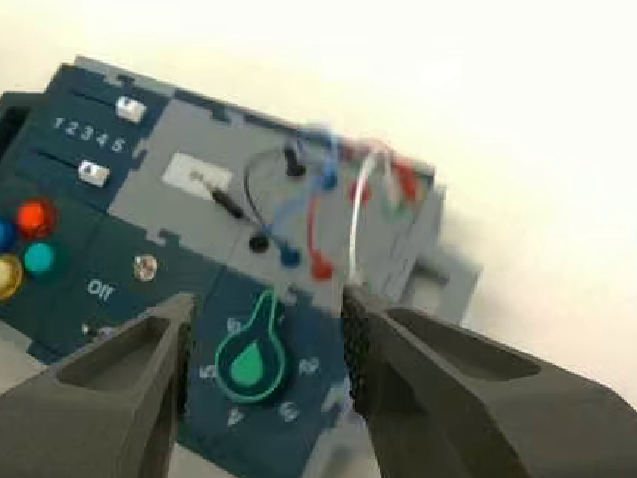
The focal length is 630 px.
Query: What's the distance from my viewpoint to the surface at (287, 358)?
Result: 37.8 centimetres.
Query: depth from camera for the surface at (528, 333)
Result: 45.4 centimetres.
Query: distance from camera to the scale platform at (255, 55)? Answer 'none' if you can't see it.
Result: none
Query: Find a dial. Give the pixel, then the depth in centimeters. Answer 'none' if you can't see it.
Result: (249, 355), 36.4 centimetres
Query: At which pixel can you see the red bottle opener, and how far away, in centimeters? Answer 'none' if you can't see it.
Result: none
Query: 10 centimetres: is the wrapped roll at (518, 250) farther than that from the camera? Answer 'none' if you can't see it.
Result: none
